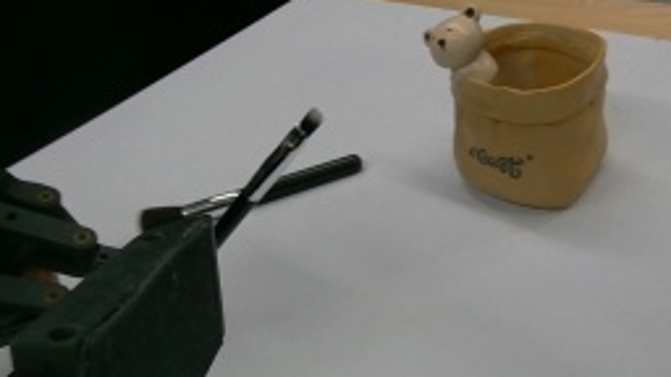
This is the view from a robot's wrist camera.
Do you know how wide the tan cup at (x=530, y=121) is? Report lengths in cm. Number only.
7.2
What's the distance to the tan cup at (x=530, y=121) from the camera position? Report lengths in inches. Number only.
10.6
